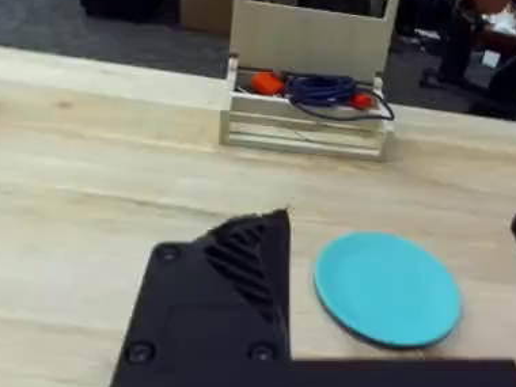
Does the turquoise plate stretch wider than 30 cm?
nope
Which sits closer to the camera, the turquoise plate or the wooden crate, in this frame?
the turquoise plate
